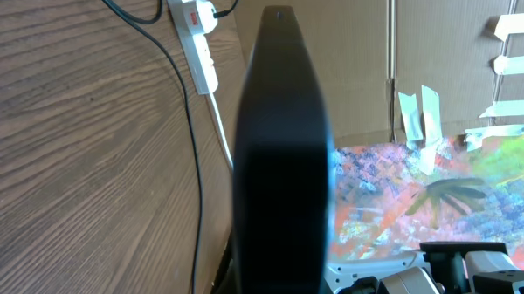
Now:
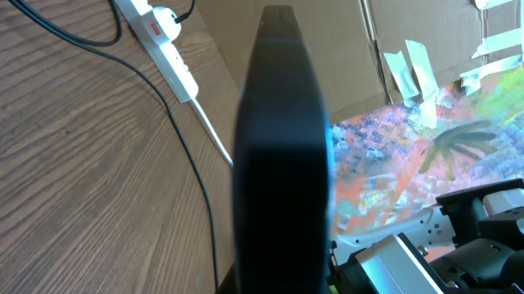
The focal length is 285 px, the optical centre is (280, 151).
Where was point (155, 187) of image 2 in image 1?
[158, 171]
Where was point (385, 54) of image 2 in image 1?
[400, 94]
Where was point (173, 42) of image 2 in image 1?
[205, 34]
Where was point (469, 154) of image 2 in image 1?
[457, 208]
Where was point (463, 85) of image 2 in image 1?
[466, 140]
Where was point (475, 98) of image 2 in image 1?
[474, 155]
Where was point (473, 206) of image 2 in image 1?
[454, 259]
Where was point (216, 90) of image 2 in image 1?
[232, 89]
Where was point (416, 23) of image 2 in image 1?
[435, 72]
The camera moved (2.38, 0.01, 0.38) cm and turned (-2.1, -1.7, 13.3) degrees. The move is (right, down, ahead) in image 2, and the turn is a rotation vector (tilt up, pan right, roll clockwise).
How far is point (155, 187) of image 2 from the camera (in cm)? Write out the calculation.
Same point in image 1: (158, 171)
Lens distortion: small
Without the rotation = (158, 171) rotated by (2.1, 1.7, -13.3) degrees = (175, 187)
Disparity in x = 175 - 155 = 20 px
Pixels from centre = 175 - 280 = -105 px
Depth = (focal length · move right - pixels from centre · move ahead) / disparity = (285 · 2.38 - (-105) · 0.38) / 20 = (678.3 - (-39.9)) / 20 = 718.2 / 20 = 35.9 cm
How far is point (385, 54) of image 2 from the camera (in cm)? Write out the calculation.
Same point in image 1: (400, 94)
Lens distortion: small
Without the rotation = (400, 94) rotated by (2.1, 1.7, -13.3) degrees = (393, 55)
Disparity in x = 393 - 385 = 8 px, too small to triangulate
Depth by eye ≈ 86.3 cm
